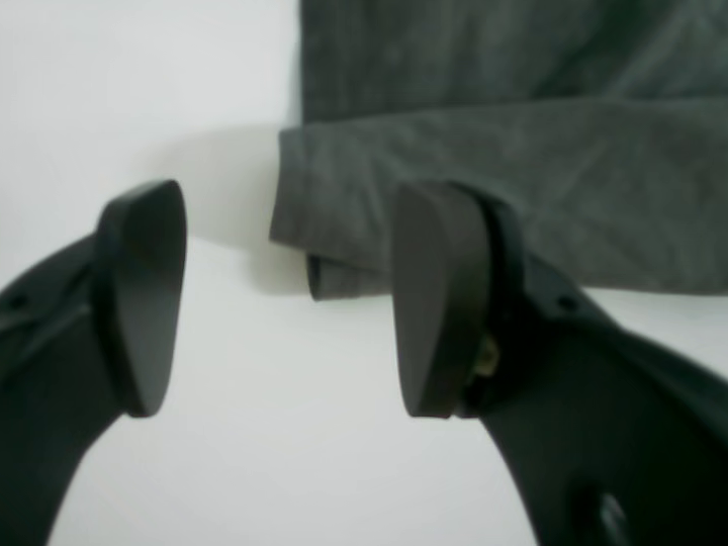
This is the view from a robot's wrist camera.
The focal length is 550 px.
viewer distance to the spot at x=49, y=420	7.4 cm
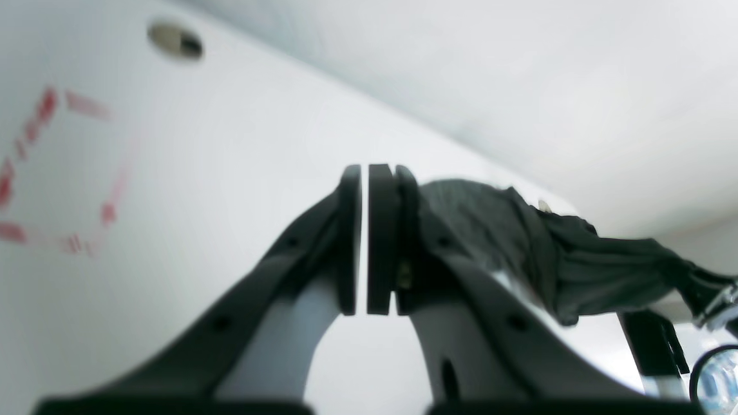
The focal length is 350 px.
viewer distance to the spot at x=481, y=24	57.1 cm
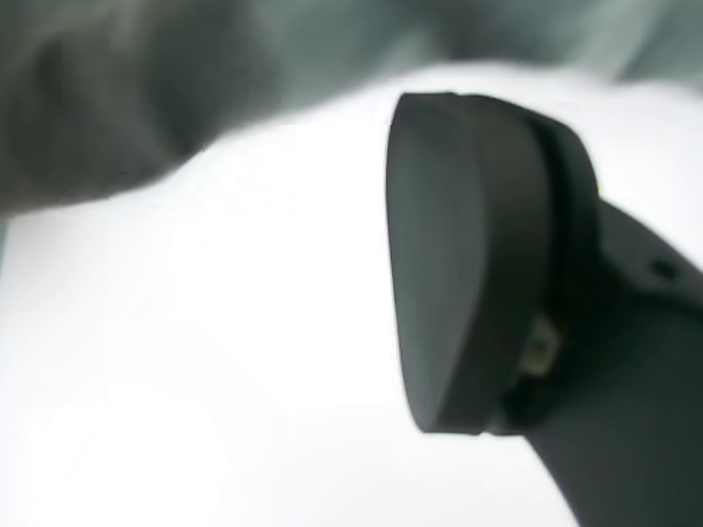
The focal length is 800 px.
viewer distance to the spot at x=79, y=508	12.7 cm
